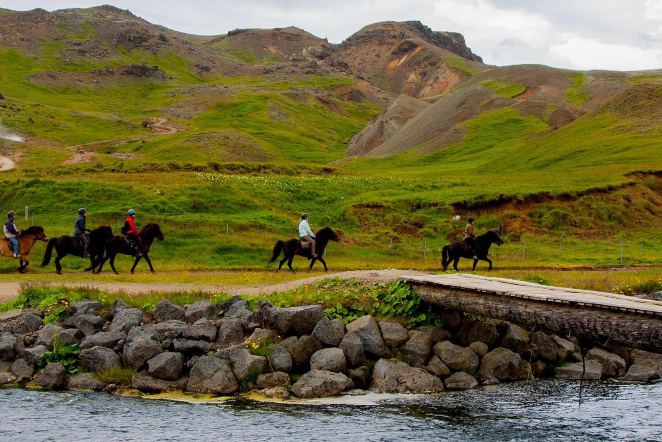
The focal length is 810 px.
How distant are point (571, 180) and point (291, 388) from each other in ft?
161

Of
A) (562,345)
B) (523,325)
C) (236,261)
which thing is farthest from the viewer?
(236,261)

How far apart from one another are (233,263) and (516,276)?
15.1 m

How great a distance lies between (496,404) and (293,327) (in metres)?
5.93

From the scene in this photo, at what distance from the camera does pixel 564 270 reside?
1459 inches

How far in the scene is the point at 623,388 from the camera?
2211cm

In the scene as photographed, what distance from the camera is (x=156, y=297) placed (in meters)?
25.8

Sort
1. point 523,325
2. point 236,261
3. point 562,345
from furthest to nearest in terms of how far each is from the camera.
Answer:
point 236,261 → point 562,345 → point 523,325

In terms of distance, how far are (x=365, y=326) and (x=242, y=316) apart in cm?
351

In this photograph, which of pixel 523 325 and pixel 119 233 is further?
pixel 119 233

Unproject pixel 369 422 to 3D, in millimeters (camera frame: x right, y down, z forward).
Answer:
(849, 4416, 17689)

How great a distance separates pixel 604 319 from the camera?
1681 centimetres

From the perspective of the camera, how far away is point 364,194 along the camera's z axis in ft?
200

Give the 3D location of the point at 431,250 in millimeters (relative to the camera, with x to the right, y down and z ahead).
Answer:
(6090, 1771, 48344)

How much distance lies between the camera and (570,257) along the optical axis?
150 ft

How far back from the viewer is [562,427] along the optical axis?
17.2 meters

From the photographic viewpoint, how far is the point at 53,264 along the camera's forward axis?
40.3 metres

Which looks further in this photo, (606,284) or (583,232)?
(583,232)

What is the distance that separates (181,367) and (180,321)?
100 inches

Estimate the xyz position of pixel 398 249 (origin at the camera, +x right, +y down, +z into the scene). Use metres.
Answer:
(4.00, 1.71, 47.27)

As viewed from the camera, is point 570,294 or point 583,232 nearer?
point 570,294

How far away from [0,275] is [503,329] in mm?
22063

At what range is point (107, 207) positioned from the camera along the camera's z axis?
51.5m
